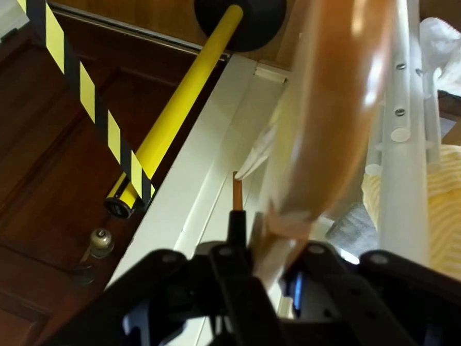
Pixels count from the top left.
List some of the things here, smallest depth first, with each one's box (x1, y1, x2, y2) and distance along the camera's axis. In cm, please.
1. white drying rack: [365, 0, 441, 265], 36.1 cm
2. yellow stanchion post: [105, 5, 243, 218], 81.8 cm
3. gray cloth: [326, 203, 378, 257], 99.0 cm

